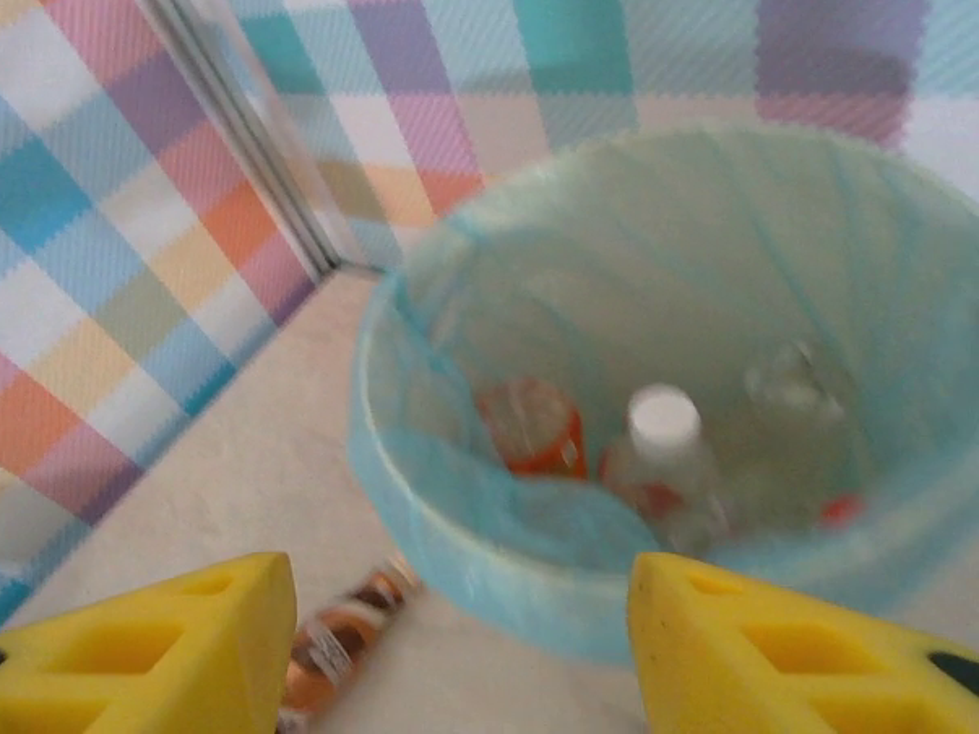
- With fake shallow focus locked on the nearest part of the scene, which of the white-capped bottle at pixel <664, 440> or the orange-labelled bottle at pixel <336, 643> would look softer?
[a] the orange-labelled bottle [b] the white-capped bottle
- a
- To slide the white-capped bottle at pixel <664, 440> toward the orange-labelled bottle at pixel <336, 643>, which way do I push it, left or right, from the camera's view?
[a] right [b] left
- b
- From the camera's view, does the orange-labelled bottle at pixel <336, 643> add to the count of things on the gripper's left side?
[a] yes [b] no
- a
- Which has less clearance from the photo's bottom edge, the orange-labelled bottle at pixel <336, 643> or the white-capped bottle at pixel <664, 440>?
[a] the orange-labelled bottle [b] the white-capped bottle
- a
- If a lamp at the camera lit two equally pale objects, which would get more light, the white-capped bottle at pixel <664, 440> or the orange-labelled bottle at pixel <336, 643>?
[a] the white-capped bottle [b] the orange-labelled bottle
- a
- Which of the orange-labelled bottle at pixel <336, 643> or the white-capped bottle at pixel <664, 440> sits with a smaller gap to the image's upper border?
[a] the white-capped bottle [b] the orange-labelled bottle
- a
